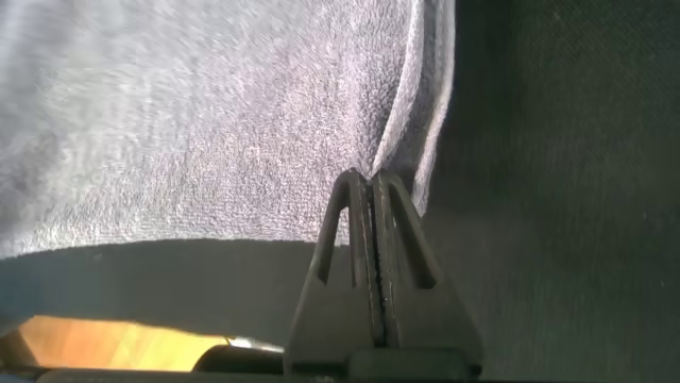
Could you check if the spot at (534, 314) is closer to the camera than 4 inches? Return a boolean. false
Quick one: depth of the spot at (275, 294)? Approximately 11.3 inches.
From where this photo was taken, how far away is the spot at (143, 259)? Maybe 12.7 inches.
